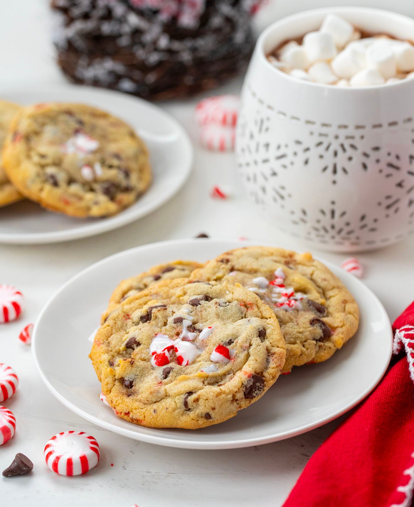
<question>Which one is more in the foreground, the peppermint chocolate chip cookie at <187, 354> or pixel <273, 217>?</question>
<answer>Closer: the peppermint chocolate chip cookie at <187, 354></answer>
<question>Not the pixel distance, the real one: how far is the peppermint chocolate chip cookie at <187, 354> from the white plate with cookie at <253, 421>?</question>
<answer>Around 1.6 inches, point to point.</answer>
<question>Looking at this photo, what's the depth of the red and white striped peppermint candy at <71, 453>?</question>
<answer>Estimated at 14.8 inches.</answer>
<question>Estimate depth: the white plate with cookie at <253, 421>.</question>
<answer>15.1 inches, roughly.</answer>
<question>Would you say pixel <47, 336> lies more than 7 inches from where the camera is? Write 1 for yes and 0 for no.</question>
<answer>1</answer>
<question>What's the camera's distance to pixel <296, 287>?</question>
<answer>It's 16.7 inches away.</answer>
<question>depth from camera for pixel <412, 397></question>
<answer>The depth is 15.4 inches.</answer>
